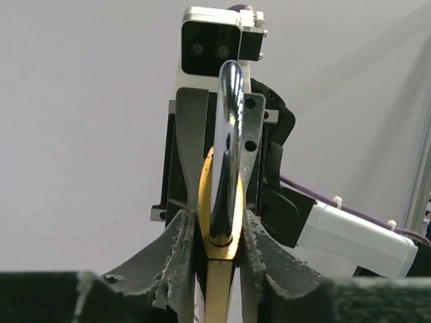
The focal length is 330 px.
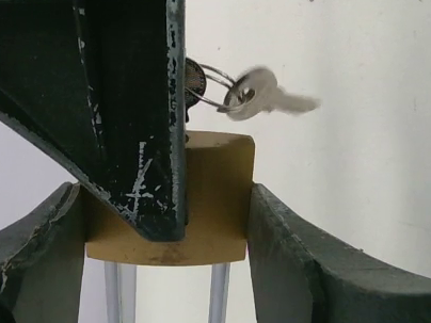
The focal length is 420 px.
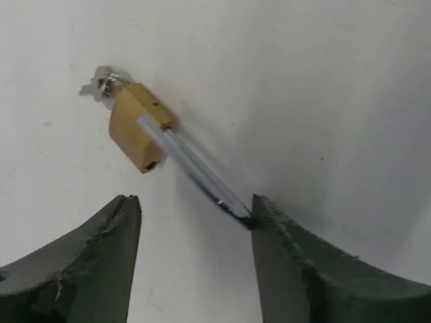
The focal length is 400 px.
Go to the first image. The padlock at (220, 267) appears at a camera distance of 0.11 m.
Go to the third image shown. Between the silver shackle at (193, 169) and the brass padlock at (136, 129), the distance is 0.03 m.
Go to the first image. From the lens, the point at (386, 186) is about 0.73 m away.
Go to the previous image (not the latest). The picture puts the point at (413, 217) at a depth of 0.35 m.
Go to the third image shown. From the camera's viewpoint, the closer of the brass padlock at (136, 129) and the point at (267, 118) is the point at (267, 118).
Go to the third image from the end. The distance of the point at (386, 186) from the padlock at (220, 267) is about 0.72 m.
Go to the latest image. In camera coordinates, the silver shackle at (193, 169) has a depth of 0.15 m.
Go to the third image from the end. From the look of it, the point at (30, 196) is 0.70 m from the camera.
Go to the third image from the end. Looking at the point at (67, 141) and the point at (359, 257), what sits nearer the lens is the point at (359, 257).
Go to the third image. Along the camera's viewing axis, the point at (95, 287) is 0.09 m out.
